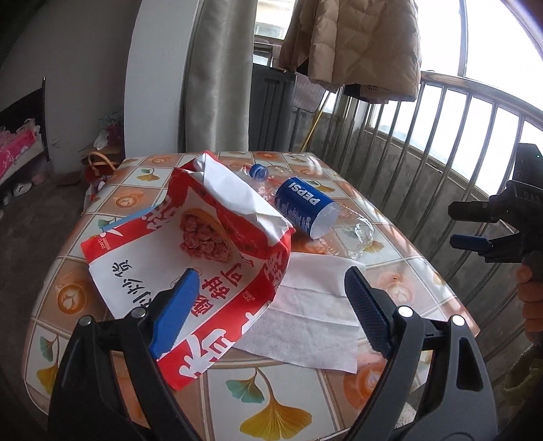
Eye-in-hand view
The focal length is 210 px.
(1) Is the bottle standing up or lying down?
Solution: The bottle is lying on its side.
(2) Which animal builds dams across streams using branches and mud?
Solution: The beaver
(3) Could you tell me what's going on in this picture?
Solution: A robot gripper is over a fruit-patterned table holding a red-and-white bag, a white cloth or napkin and a clear bottle with a blue label, with railings and bright windows behind.
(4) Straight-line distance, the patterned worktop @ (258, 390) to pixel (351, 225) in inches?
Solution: 12 inches
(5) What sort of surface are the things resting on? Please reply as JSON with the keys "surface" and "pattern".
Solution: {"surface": "table", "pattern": "fruit and leaf designs"}
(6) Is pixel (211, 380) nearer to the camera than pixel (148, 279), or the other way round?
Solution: pixel (211, 380)
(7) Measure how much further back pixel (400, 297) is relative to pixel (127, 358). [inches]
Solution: 7 inches
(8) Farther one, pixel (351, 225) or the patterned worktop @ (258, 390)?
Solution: pixel (351, 225)
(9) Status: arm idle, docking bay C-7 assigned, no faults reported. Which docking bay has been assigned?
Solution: The assigned docking bay is C-7.
